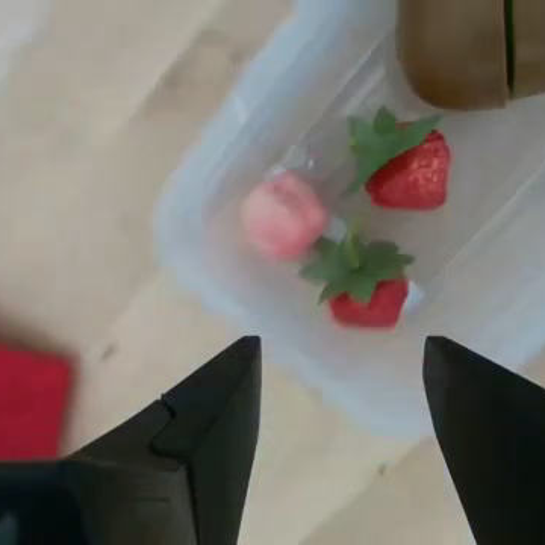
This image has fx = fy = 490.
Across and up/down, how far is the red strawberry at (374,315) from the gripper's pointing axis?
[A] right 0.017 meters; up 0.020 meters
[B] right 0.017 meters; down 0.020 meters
B
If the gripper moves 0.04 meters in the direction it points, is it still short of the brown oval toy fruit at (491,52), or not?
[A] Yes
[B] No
A
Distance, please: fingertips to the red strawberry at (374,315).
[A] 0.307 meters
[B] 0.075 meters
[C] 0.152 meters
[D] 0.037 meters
B
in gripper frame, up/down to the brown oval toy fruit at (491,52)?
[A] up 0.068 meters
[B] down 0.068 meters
A
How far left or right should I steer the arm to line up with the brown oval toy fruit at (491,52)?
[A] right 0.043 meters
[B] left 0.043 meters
A
